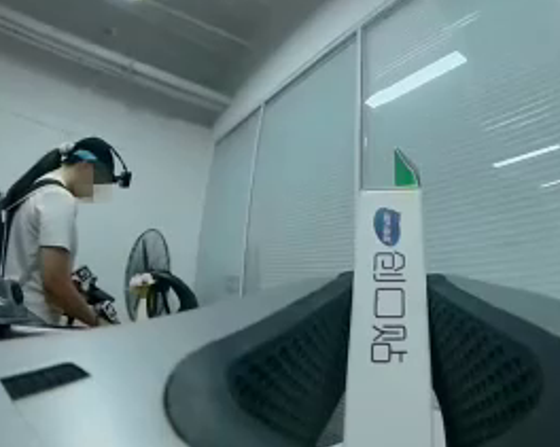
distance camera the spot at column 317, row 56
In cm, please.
185.5 cm
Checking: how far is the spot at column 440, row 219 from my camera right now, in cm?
99.7 cm
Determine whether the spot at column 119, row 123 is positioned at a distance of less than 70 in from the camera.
No
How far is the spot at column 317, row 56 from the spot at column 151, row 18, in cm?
243.1 cm
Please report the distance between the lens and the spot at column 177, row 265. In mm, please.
3356 mm
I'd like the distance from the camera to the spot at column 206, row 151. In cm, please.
362.9 cm
